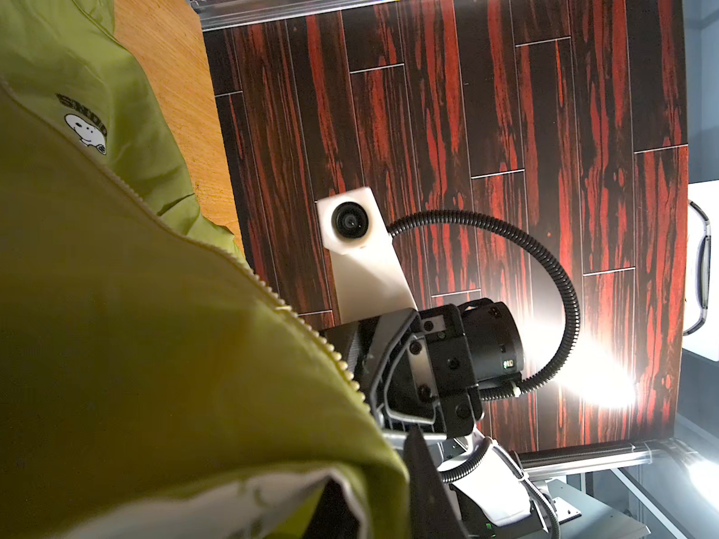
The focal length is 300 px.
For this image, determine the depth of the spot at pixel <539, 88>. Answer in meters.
0.595 m.
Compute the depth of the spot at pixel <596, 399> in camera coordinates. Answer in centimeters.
67.8 cm.
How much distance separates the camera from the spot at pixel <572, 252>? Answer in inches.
24.8 in.
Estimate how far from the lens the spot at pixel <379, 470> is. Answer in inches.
2.8 in.
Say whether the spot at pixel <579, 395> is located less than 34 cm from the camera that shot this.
No.
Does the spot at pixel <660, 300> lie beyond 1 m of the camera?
No.
